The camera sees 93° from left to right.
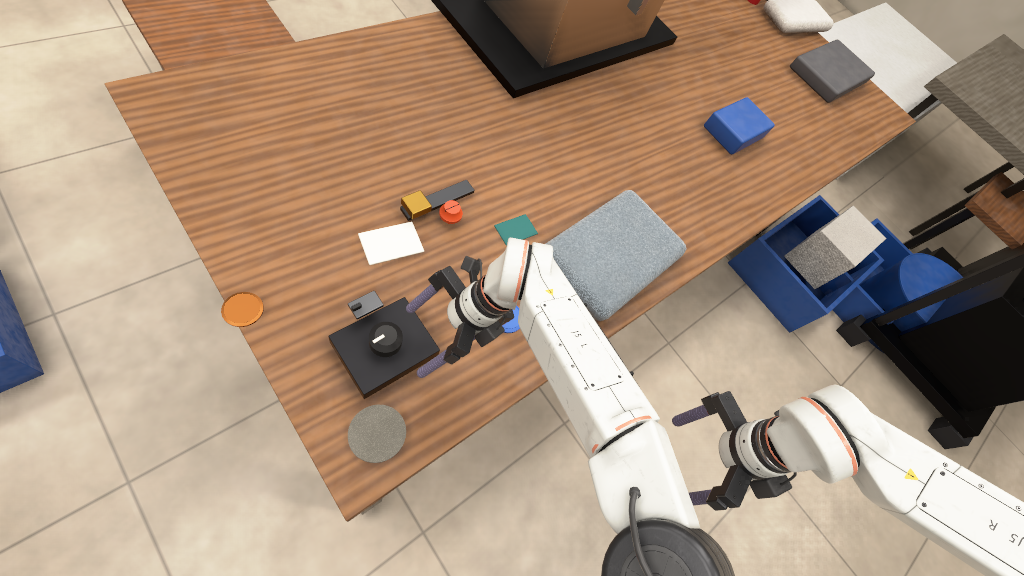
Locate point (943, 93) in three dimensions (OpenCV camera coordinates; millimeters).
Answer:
(2045, -922, 2296)

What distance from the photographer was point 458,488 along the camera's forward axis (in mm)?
1583

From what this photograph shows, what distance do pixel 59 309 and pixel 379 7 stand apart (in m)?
1.965

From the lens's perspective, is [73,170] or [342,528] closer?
[342,528]

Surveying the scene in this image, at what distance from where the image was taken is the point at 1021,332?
1.806 m

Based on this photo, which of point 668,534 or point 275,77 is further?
point 275,77

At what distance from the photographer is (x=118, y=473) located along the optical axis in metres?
1.377

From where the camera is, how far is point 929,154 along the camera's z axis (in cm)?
322.0

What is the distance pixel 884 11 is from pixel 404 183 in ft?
11.359

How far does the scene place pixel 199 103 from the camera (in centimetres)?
107.5

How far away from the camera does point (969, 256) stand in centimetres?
282.9

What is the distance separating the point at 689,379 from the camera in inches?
78.15

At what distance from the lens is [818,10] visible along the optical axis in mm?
1917

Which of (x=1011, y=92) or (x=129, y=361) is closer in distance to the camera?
(x=129, y=361)

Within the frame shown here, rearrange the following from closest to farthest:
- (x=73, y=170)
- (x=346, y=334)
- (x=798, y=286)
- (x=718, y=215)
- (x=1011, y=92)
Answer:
(x=346, y=334) < (x=718, y=215) < (x=73, y=170) < (x=798, y=286) < (x=1011, y=92)

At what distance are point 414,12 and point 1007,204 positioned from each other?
3060 millimetres

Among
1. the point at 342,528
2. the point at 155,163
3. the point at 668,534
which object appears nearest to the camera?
the point at 668,534

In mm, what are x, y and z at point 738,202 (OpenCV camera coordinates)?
(642, -242, 1372)

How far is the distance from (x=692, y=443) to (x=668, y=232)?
1.044 m

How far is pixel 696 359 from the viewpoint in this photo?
203.7cm

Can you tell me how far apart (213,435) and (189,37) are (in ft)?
4.082

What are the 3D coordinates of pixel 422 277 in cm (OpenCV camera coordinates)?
(-18.9, -2.2, 102.1)

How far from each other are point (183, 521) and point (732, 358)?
2040 millimetres
